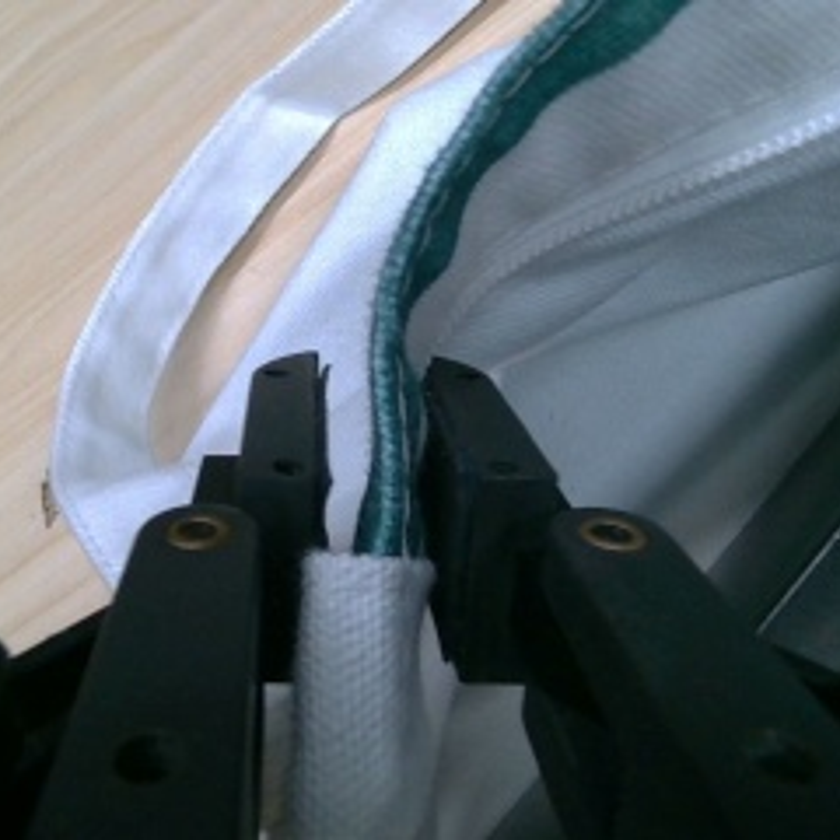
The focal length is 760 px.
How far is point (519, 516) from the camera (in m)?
0.082
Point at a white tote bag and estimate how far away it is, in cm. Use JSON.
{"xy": [687, 134], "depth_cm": 11.1}
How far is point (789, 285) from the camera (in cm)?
16.4
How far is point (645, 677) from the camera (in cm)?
5.6
